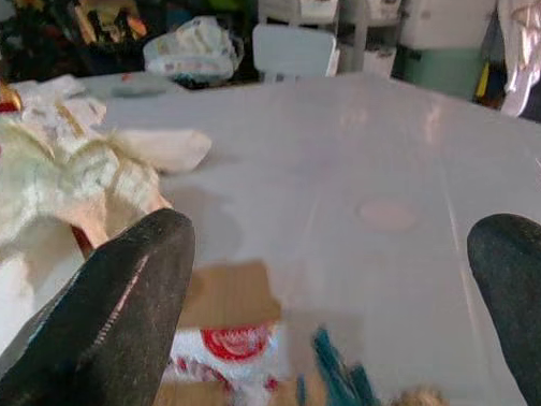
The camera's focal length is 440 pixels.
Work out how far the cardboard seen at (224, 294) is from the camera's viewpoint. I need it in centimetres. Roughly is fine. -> 23 cm
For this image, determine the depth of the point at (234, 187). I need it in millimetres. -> 380 mm
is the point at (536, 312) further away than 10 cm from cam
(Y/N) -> N
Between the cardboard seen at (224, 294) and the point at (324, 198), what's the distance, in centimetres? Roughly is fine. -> 17 cm
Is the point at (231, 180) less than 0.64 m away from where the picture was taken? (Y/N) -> Y
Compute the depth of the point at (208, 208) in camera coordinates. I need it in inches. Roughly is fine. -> 14 in
